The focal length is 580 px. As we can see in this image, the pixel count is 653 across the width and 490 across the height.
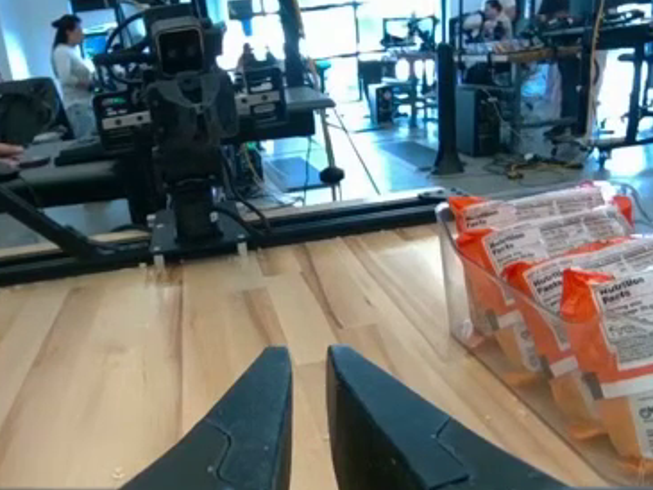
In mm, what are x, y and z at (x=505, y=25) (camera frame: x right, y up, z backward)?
(1238, 1533, -4279)

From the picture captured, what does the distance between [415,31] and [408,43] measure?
12.2 cm

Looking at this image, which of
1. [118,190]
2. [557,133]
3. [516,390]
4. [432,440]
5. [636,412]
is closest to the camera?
[432,440]

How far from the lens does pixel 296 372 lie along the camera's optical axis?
45.2 centimetres

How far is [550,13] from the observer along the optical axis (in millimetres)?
4273

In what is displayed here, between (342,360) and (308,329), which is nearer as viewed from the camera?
(342,360)

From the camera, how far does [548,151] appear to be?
4965 millimetres

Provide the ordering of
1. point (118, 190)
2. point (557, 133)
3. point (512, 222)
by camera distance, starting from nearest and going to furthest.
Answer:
point (512, 222) → point (118, 190) → point (557, 133)

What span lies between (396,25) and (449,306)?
4.453 metres

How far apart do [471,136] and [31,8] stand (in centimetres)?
349.1

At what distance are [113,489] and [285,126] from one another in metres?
0.838

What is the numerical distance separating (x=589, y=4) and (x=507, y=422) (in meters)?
4.534

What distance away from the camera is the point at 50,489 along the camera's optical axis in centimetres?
33.2

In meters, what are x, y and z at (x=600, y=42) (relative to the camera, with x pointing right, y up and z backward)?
(1.911, 1.427, -4.366)

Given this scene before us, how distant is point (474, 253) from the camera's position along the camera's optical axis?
44.1 cm

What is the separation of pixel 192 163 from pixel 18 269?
26.2cm

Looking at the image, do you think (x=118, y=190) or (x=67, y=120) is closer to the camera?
(x=118, y=190)

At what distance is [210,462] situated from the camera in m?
0.061

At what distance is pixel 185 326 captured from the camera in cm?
54.3

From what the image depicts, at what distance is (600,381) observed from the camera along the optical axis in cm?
33.4

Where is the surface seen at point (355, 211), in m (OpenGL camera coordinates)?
(0.038, 0.046, -0.830)

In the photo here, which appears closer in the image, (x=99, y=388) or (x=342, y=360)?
(x=342, y=360)

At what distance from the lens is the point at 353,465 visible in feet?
0.284
